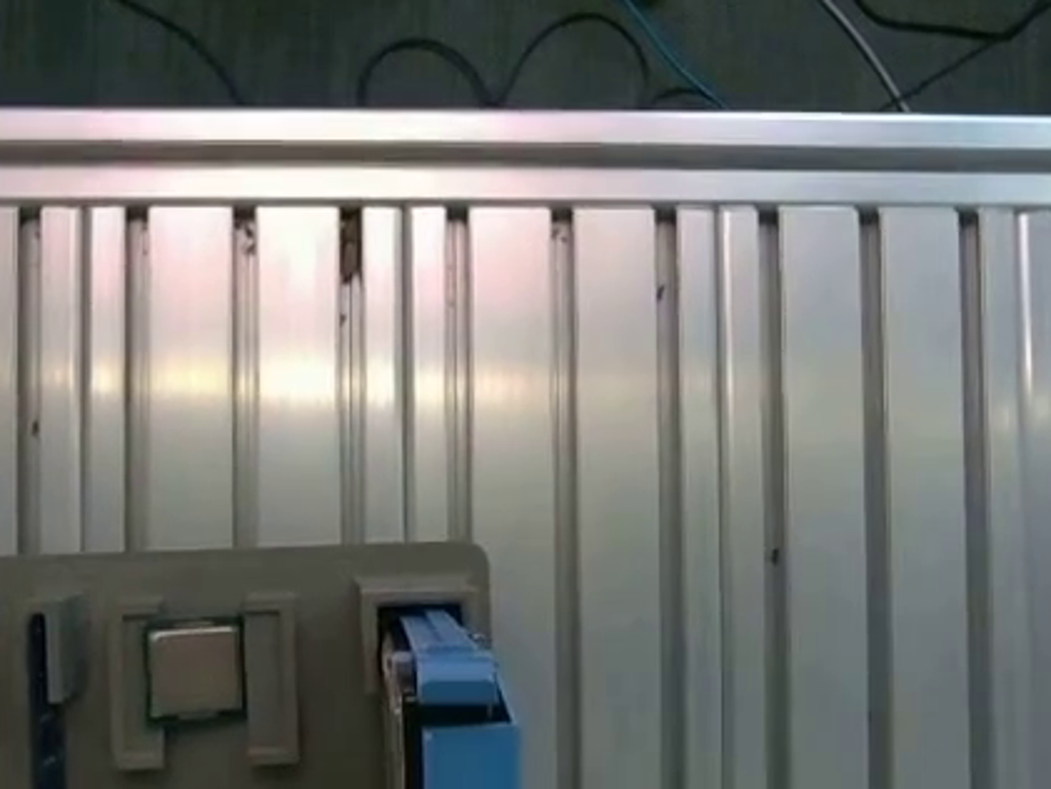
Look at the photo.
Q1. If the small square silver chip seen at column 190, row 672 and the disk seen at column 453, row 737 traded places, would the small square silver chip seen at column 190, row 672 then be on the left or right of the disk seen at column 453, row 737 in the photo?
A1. right

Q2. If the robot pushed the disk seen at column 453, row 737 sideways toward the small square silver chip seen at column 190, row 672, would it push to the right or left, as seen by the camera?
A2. left

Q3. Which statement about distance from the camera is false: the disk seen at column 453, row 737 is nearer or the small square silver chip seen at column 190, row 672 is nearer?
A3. the small square silver chip is nearer

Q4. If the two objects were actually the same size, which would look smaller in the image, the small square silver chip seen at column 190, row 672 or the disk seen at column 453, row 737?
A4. the small square silver chip

